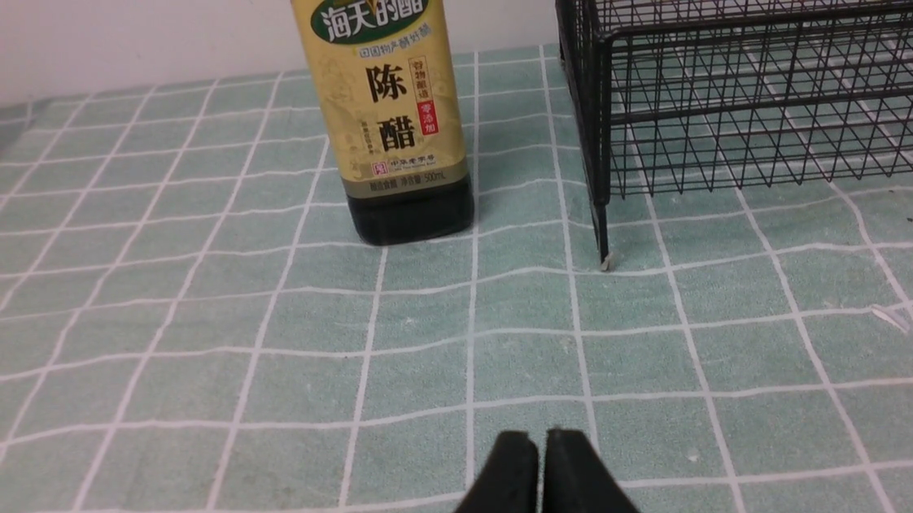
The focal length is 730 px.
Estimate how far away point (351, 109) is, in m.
0.336
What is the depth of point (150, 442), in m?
0.298
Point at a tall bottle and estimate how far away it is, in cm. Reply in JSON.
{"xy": [377, 54], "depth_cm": 32.2}
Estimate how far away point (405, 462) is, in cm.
28.4
